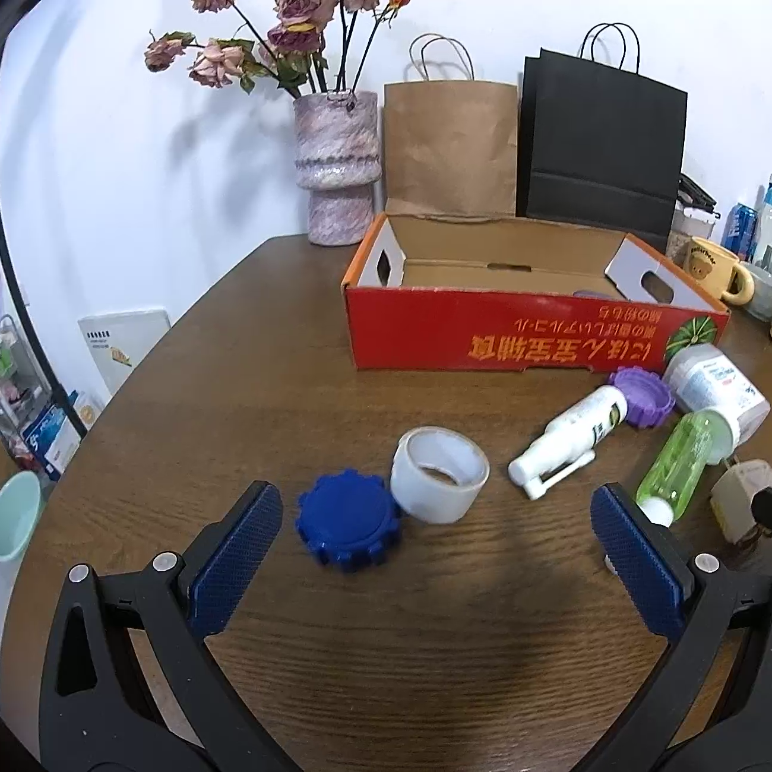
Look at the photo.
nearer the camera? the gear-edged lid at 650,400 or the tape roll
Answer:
The tape roll
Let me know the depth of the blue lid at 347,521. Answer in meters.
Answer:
0.159 m
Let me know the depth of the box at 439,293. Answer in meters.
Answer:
0.235 m
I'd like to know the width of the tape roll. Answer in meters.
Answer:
0.043 m
